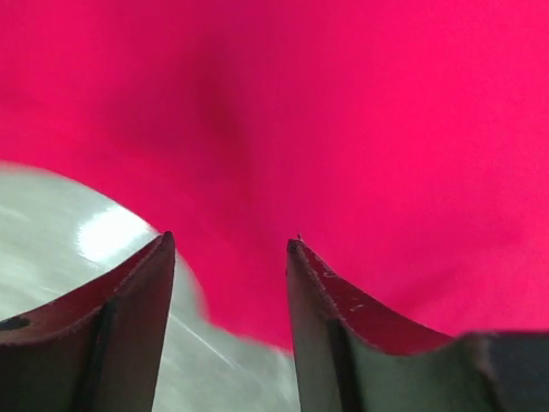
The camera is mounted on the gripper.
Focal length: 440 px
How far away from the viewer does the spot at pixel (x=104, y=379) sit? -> 0.078m
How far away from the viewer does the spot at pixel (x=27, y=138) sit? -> 0.177m
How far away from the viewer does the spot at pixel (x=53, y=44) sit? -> 0.165m
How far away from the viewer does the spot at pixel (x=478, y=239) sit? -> 0.271m
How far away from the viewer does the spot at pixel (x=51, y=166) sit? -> 0.184m
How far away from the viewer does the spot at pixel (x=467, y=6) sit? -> 0.207m
